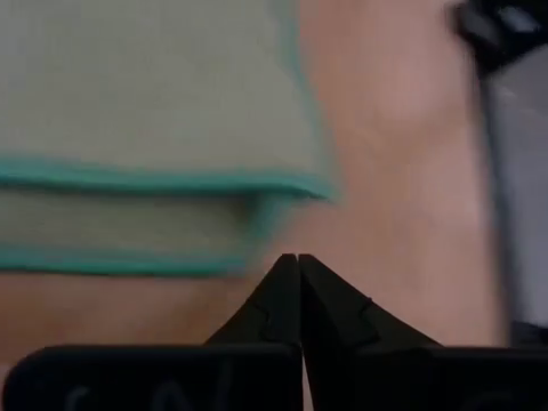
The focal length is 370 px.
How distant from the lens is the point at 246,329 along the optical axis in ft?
0.202

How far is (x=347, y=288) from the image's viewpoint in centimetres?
8.0

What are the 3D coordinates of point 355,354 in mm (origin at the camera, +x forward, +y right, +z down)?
(56, 12, 23)

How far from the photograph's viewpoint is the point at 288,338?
0.196 feet

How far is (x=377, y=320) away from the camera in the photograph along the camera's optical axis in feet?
0.218

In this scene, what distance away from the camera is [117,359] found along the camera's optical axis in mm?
34

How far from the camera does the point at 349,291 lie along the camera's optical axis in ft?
0.256

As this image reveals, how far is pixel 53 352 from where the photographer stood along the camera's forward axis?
0.033m

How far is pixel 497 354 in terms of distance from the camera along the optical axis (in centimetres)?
3.5

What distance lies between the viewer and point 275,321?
64mm

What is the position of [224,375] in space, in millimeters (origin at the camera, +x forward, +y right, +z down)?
(35, -5, 16)

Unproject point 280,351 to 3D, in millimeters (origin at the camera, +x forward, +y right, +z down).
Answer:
(34, 1, 14)
